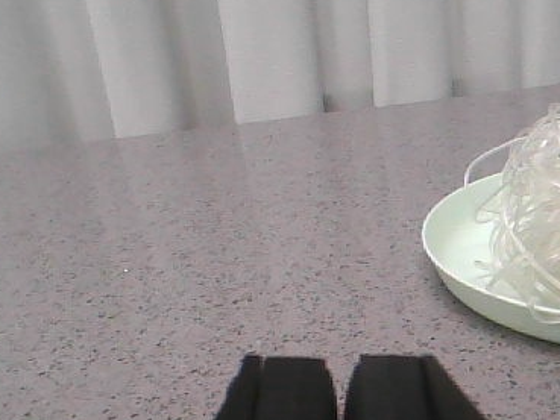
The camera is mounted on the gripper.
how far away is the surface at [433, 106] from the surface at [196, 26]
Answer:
approximately 23.7 cm
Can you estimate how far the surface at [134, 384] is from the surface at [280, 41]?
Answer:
approximately 44.6 cm
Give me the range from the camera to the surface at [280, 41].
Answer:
approximately 68.5 cm
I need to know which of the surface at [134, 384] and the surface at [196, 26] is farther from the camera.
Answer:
the surface at [196, 26]
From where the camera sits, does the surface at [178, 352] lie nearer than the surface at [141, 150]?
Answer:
yes
